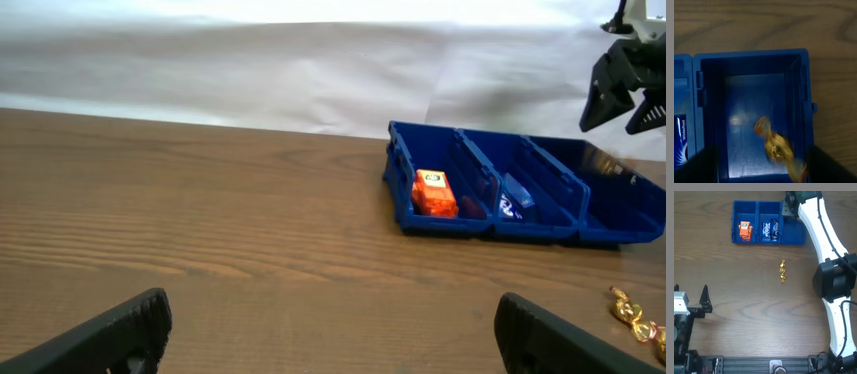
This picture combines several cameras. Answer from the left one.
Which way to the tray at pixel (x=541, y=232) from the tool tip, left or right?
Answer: Right.
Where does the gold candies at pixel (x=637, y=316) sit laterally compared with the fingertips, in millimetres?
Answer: Something like 279 millimetres to the right.
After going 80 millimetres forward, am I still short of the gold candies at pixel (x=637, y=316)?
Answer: yes
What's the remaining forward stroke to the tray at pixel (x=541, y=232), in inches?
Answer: 10.5 inches ahead.
